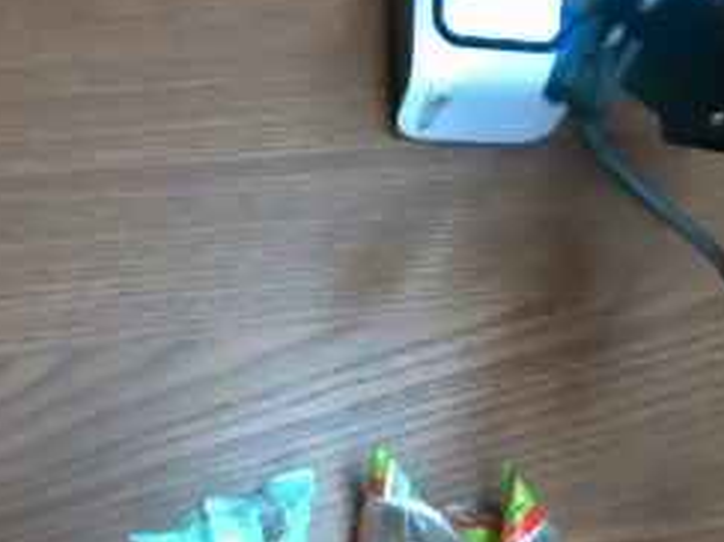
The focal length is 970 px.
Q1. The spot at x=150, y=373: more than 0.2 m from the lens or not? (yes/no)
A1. yes

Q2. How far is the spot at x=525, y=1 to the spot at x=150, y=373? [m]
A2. About 0.262 m apart.

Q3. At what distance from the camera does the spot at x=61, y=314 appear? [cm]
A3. Roughly 47.0 cm.

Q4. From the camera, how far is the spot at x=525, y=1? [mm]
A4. Estimated at 489 mm.

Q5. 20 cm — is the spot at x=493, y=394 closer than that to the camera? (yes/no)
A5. no

